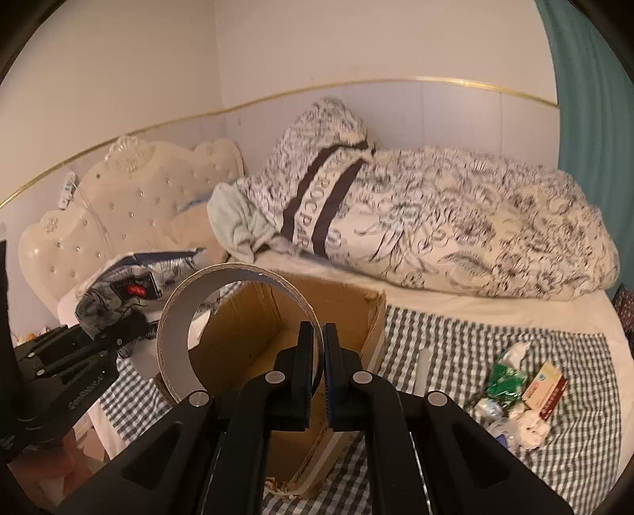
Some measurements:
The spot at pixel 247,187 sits 28 in from the camera.
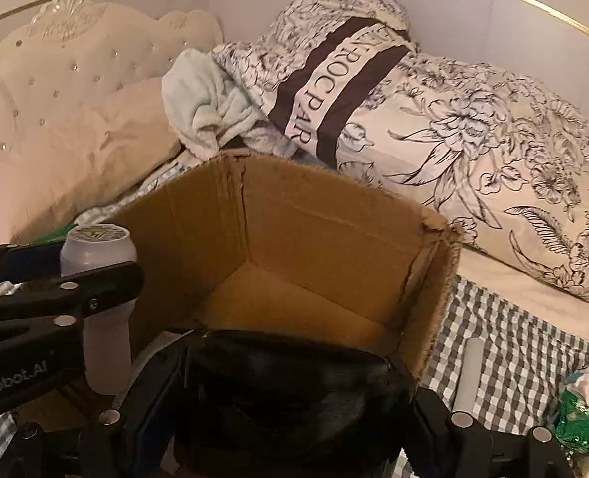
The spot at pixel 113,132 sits 20 in from the camera.
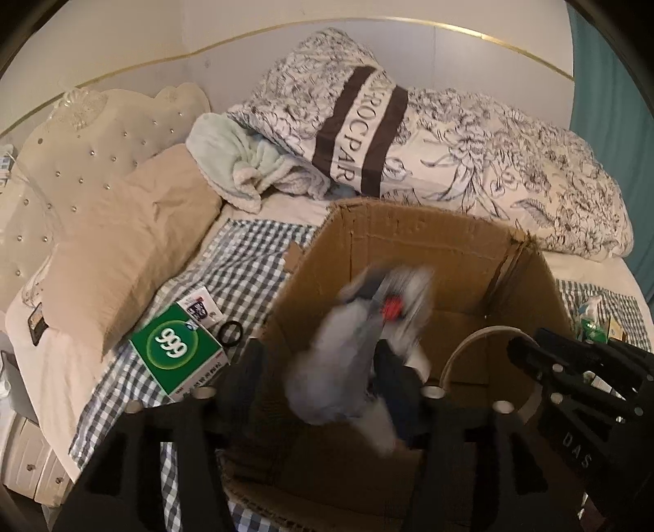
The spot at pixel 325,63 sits 19 in from the camera.
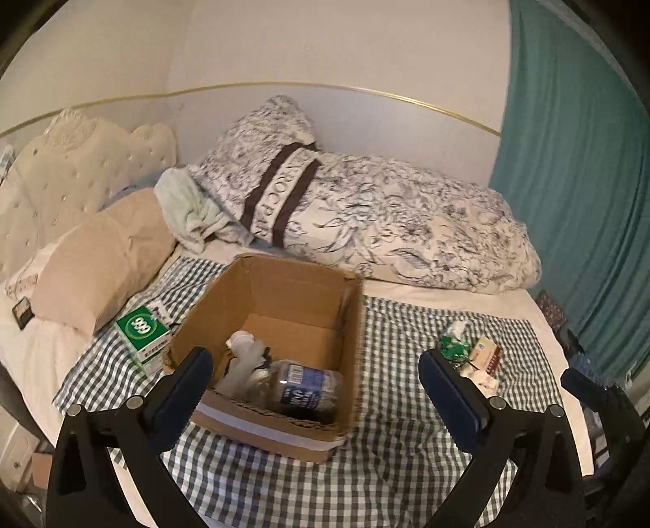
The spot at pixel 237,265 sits 17 in from the camera.
